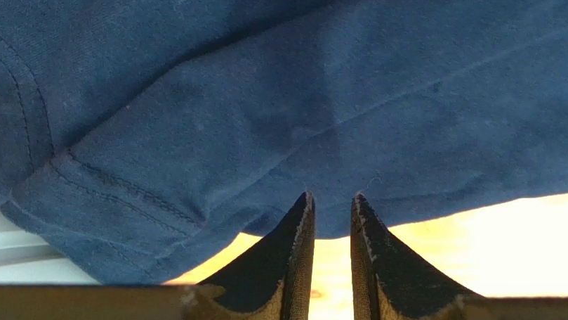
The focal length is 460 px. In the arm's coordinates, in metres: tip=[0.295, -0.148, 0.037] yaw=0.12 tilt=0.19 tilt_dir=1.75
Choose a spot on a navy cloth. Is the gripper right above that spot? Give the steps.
Navy cloth: at (454, 49)
Where the gripper would land: (333, 155)
Offset right in the image ≈ 0.035 m
Offset up in the image ≈ 0.046 m
Image right, in the arm's axes = (cos(yaw), sin(yaw)) = (cos(0.12), sin(0.12)) = (0.993, 0.120)
Image up, in the arm's axes = (-sin(yaw), cos(yaw)) = (-0.120, 0.993)
Move = offset right * image right + offset up * image up = 0.035 * (0.993, 0.120) + 0.046 * (-0.120, 0.993) = (0.029, 0.050) m
Goal = tip + move = (0.295, -0.148) + (0.029, 0.050) = (0.324, -0.098) m
Distance to move = sqrt(0.029^2 + 0.050^2) = 0.058 m
Lined up (within 0.02 m)? 0.058 >= 0.02, so no
